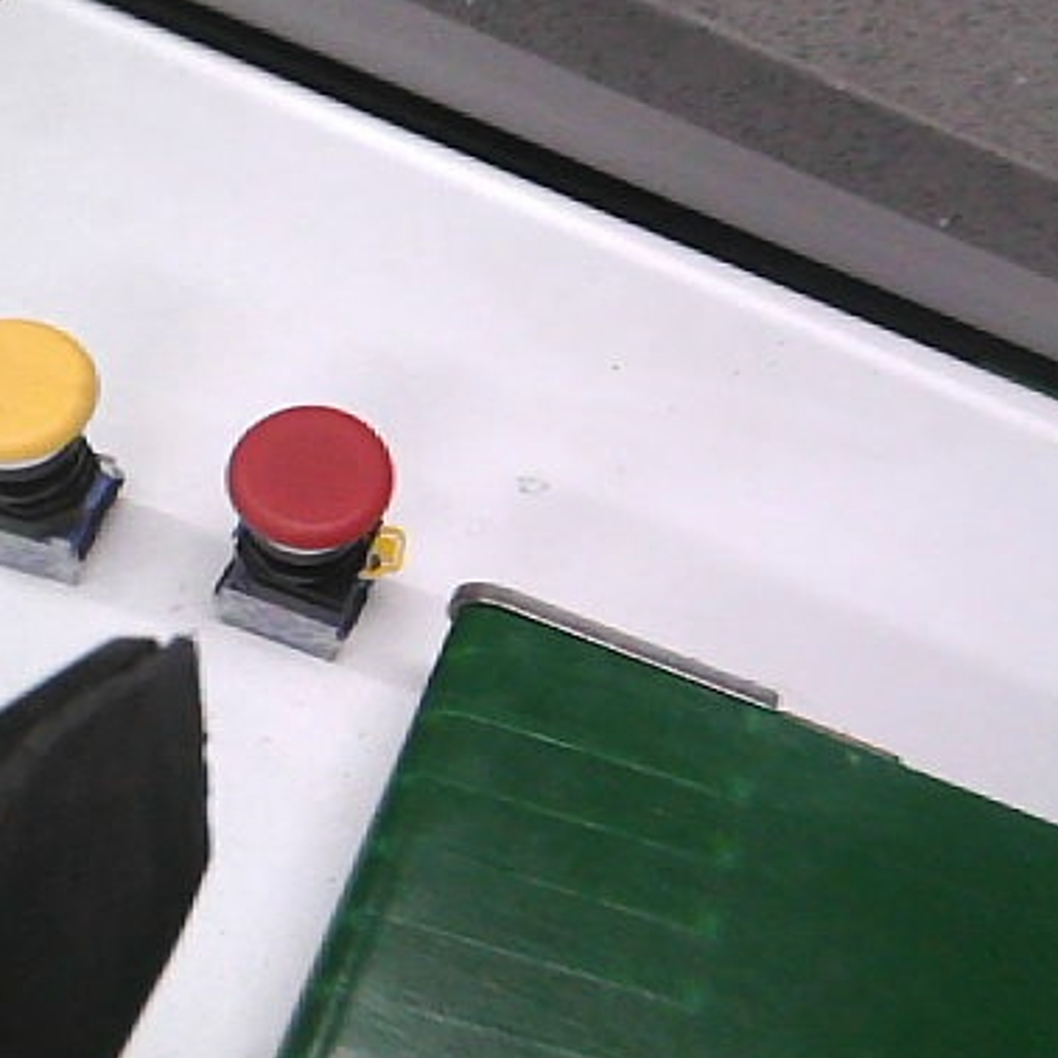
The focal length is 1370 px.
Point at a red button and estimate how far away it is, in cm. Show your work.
Pixel: (309, 477)
Edges: (228, 478), (393, 478)
Size in pixels = 393 − 228 = 165 px
True size ≈ 3.7 cm
Distance from the camera = focal length × true size ÷ size in pixels = 1370 × 3.7 ÷ 165 = 30.7 cm
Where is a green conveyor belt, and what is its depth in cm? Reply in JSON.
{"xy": [650, 905], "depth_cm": 29.8}
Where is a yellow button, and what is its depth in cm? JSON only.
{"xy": [9, 387], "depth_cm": 31.5}
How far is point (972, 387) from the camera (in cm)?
49.3
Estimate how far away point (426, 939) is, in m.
0.283
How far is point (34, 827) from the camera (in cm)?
7.7
